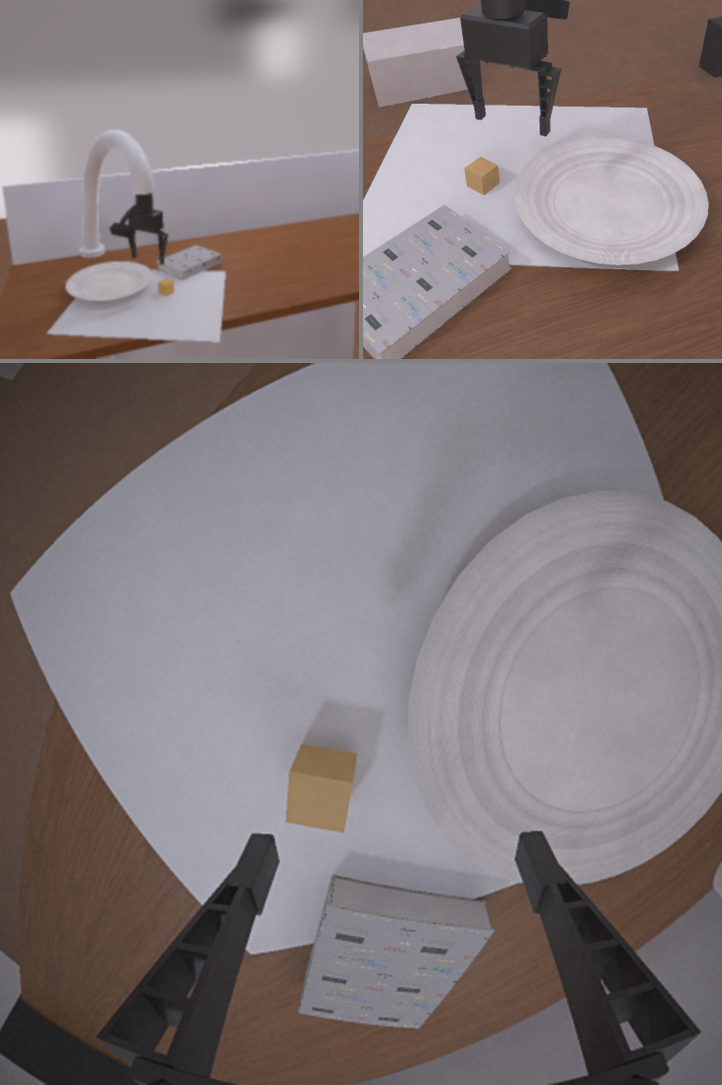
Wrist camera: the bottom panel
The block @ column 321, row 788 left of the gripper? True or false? true
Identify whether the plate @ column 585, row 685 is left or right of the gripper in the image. right
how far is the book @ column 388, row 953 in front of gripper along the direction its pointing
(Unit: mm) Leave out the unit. 71
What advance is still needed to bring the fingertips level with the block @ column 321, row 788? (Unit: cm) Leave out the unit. 6.6
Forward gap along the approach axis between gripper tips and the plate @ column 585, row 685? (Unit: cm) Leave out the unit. 9.9
